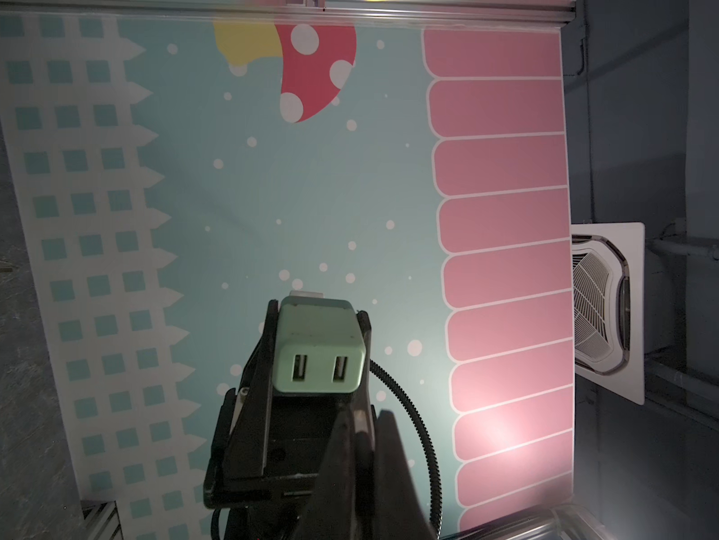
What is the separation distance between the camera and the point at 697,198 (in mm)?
1444

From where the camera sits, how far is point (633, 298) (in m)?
1.57

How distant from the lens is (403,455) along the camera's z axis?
2.92 inches

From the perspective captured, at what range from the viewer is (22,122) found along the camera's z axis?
1.458ft

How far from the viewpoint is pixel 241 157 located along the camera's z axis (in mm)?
504

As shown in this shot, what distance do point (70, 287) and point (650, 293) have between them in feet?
7.54

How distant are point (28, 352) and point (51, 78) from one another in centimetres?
37.0

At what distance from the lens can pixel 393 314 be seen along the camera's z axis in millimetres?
575

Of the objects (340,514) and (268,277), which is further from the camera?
(268,277)

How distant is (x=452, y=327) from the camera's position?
1.971ft

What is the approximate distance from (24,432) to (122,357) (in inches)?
5.27

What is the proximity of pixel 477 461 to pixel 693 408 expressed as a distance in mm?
1725

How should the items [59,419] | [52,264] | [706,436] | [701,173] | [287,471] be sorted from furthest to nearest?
[706,436] → [701,173] → [52,264] → [59,419] → [287,471]

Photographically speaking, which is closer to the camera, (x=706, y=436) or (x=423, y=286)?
(x=423, y=286)

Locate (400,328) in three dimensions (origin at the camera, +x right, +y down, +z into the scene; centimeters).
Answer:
(7.9, 10.5, 58.0)

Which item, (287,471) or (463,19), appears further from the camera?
(463,19)

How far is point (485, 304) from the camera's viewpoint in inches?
24.02

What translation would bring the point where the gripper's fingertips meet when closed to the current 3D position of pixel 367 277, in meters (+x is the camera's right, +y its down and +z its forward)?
(0.015, -0.035, 0.464)

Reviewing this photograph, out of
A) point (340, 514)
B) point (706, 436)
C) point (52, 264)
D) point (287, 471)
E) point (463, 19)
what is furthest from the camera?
point (706, 436)

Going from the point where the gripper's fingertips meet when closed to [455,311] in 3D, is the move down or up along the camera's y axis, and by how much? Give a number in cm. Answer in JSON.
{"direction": "down", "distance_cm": 2.8}

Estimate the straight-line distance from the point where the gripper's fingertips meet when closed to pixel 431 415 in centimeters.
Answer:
57.8

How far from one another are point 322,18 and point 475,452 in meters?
0.83

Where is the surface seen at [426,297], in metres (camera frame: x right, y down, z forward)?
(0.131, 0.049, 0.584)

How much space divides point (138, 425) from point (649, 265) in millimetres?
2205

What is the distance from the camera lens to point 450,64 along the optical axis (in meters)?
0.56

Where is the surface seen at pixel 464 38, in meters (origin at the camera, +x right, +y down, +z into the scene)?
(0.202, -0.415, 0.563)

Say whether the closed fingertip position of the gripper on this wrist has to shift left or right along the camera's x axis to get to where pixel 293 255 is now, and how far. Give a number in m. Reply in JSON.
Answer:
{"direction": "left", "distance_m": 0.117}
